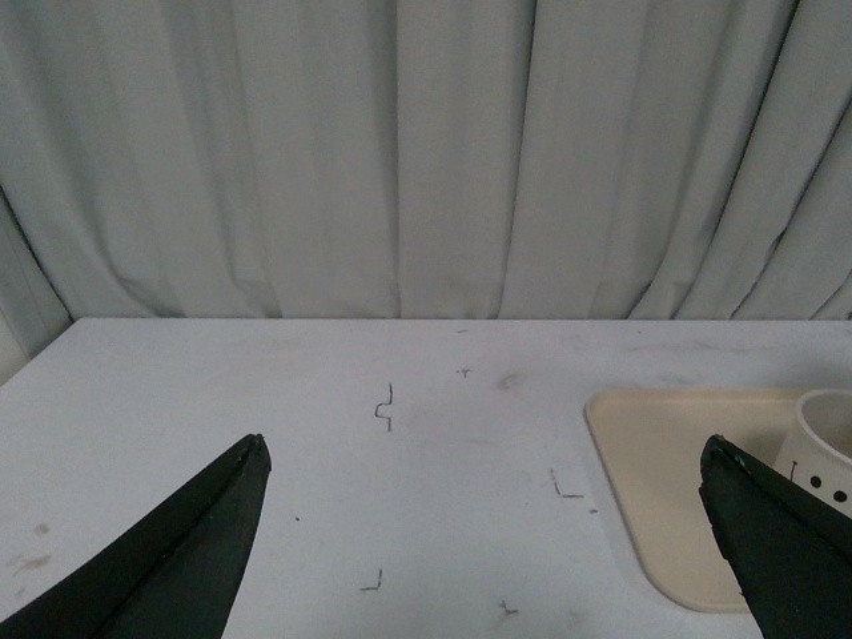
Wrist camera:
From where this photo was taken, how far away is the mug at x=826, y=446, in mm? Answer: 347
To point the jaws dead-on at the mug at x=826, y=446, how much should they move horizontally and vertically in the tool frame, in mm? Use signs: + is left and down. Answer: (-256, +172)
